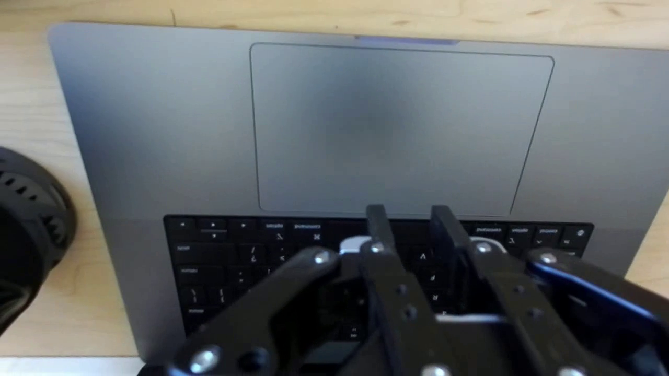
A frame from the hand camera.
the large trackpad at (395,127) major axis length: 6.3 inches
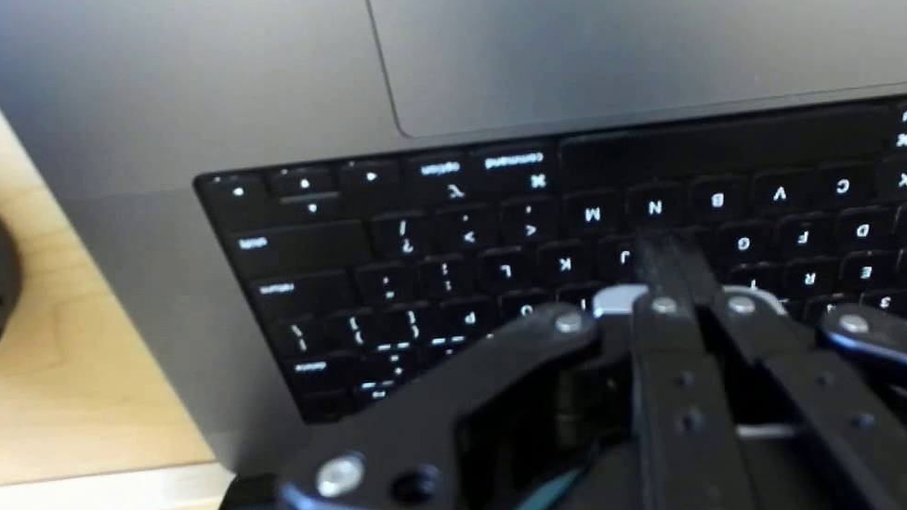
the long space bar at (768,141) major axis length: 3.7 inches
